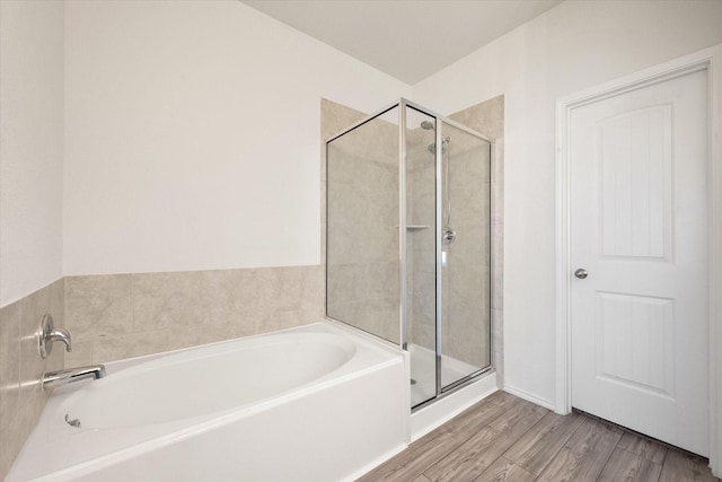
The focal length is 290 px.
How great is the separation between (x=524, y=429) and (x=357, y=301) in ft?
4.17

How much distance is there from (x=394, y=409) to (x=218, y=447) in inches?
34.0

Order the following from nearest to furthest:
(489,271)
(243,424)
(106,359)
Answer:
(243,424) → (106,359) → (489,271)

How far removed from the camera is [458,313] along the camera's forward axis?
6.90 ft

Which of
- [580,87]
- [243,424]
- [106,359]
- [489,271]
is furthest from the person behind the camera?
[489,271]

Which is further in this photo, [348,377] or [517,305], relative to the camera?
[517,305]

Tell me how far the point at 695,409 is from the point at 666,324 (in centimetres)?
40

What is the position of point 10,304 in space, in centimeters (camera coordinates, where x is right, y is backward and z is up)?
(-96, -79, -17)

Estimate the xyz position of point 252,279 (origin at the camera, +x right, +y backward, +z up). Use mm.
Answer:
(-702, -1858, -247)

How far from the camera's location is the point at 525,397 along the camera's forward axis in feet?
6.59

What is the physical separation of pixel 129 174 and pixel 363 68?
6.33 ft

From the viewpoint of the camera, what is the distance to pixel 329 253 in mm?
2225

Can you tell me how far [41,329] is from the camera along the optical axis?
102 cm

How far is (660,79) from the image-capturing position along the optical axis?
150cm

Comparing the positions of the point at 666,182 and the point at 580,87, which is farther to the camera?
the point at 580,87

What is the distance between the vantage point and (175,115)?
1.62 m

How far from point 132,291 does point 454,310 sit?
6.42 ft

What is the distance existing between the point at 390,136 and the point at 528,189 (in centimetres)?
105

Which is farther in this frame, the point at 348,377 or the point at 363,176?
the point at 363,176

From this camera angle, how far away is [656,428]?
1.54 m

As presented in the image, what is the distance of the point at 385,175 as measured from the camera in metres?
1.98

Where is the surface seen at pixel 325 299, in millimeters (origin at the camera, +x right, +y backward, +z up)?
(-273, -2215, -451)

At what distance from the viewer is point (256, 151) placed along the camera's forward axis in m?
1.89
